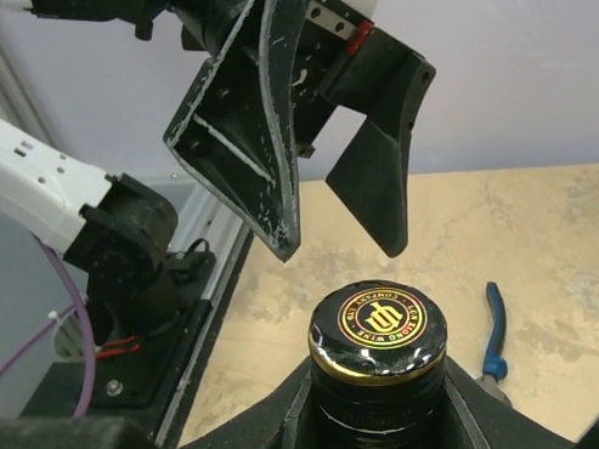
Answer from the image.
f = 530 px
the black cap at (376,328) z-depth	0.10m
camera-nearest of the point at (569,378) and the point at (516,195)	the point at (569,378)
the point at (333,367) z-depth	0.10m
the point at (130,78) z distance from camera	0.73m
